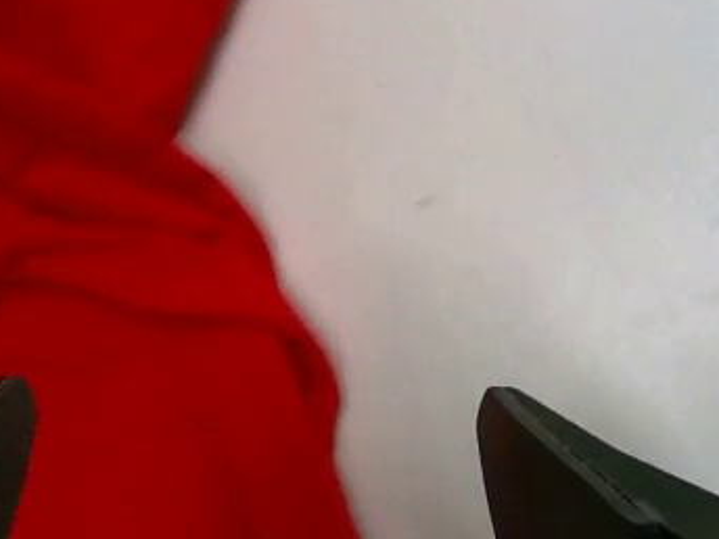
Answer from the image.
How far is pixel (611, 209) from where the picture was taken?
about 22.9 centimetres
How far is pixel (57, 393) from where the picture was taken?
about 28.9 centimetres
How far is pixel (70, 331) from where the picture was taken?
about 28.7 centimetres
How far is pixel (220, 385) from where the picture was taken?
about 26.8 centimetres
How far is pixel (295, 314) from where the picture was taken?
about 26.3 centimetres
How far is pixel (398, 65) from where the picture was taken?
about 26.3 centimetres
